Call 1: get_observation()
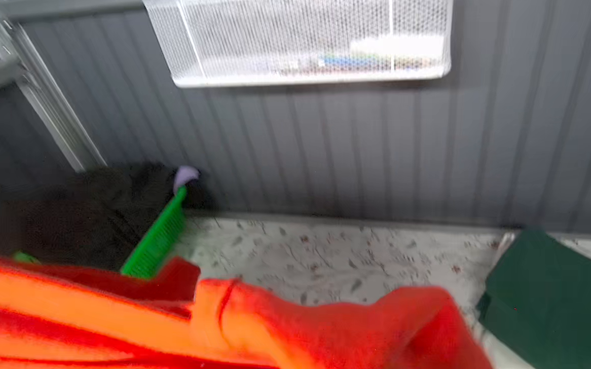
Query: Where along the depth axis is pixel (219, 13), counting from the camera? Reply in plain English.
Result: The distance between the lens and pixel (219, 13) is 433 mm.
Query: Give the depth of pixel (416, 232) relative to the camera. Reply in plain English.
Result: From the look of it, pixel (416, 232) is 661 mm from the camera.
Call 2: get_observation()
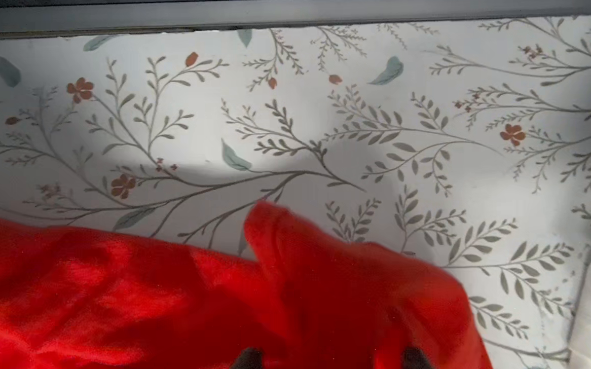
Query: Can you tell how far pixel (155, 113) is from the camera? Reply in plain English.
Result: Along the camera's viewing axis, pixel (155, 113) is 247 mm out.
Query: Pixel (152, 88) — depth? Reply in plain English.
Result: The estimated depth of pixel (152, 88) from the camera is 250 mm.
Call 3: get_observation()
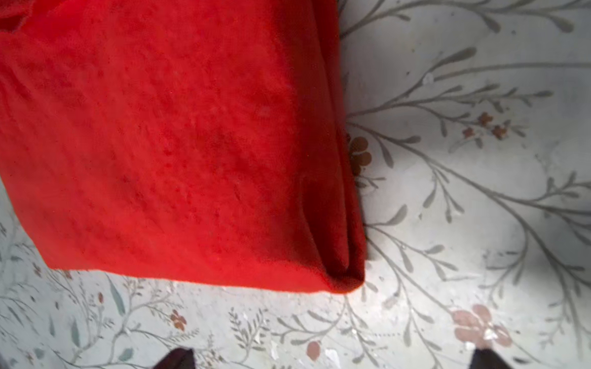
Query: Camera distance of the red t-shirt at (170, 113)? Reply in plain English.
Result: Along the camera's viewing axis, the red t-shirt at (170, 113) is 147 mm out.
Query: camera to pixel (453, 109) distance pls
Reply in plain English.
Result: Pixel (453, 109) has a depth from the camera of 107 mm.
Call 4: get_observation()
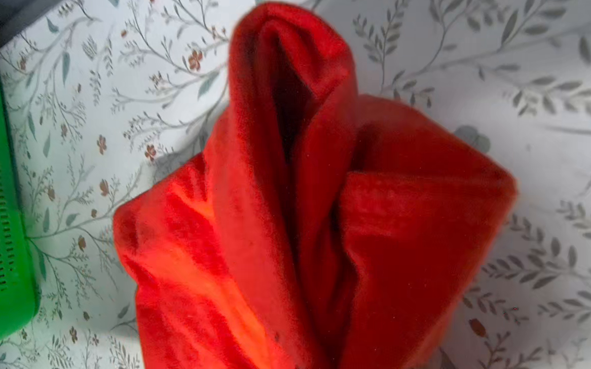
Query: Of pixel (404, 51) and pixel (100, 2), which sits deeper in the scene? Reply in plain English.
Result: Comparing pixel (100, 2) and pixel (404, 51), the more distant object is pixel (100, 2).
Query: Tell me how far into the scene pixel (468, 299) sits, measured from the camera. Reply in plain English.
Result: The depth at pixel (468, 299) is 173 mm.
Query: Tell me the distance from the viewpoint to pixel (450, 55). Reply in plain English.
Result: The range from the camera to pixel (450, 55) is 167 mm.
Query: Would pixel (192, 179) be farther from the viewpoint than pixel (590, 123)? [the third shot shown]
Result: yes
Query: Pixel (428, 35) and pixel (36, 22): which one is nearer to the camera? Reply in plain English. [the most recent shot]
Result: Checking pixel (428, 35) against pixel (36, 22), the one with less depth is pixel (428, 35).
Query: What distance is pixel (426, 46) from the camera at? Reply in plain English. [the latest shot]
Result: The estimated depth of pixel (426, 46) from the camera is 173 mm.
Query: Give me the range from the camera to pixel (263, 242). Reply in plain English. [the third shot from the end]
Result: Pixel (263, 242) sits 202 mm from the camera.
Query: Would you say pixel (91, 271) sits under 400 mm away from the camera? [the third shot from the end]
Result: yes
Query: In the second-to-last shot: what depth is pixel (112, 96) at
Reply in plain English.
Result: The estimated depth of pixel (112, 96) from the camera is 175 mm.
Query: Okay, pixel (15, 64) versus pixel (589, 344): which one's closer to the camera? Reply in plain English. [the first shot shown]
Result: The nearer to the camera, of pixel (15, 64) and pixel (589, 344), is pixel (589, 344).
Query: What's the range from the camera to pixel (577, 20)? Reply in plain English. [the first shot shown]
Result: The distance from the camera to pixel (577, 20) comes out to 402 mm.
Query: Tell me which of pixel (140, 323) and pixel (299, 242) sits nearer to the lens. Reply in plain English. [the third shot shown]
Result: For pixel (140, 323) versus pixel (299, 242), closer to the camera is pixel (299, 242).
